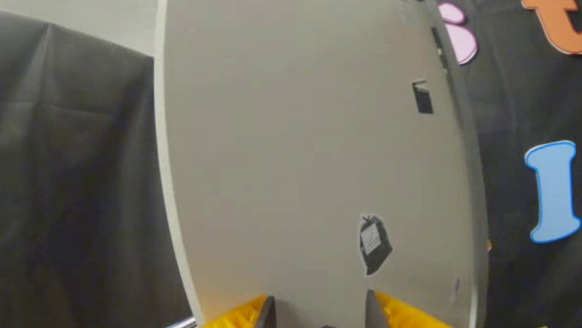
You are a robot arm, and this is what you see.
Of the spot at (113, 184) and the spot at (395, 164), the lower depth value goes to the spot at (395, 164).
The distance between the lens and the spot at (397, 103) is 9.7 in.
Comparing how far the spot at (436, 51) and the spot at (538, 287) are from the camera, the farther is the spot at (538, 287).
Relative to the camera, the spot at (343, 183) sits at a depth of 7.5 in.
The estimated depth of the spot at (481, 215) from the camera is 12.0 in.
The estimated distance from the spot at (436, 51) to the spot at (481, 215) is 8.9 in.
